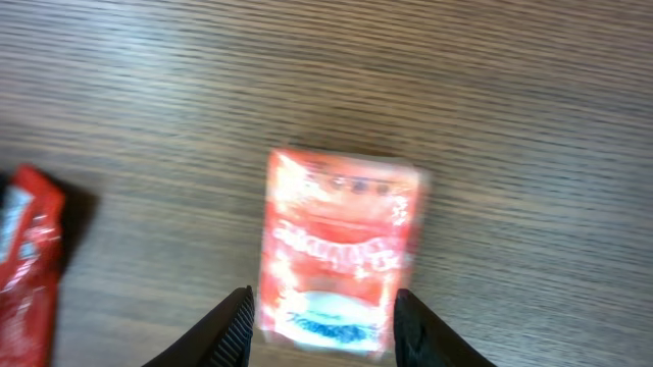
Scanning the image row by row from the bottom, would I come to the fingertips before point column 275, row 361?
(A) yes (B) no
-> B
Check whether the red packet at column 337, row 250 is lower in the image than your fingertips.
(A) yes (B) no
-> B
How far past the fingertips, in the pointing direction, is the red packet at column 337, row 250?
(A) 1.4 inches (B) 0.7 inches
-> B
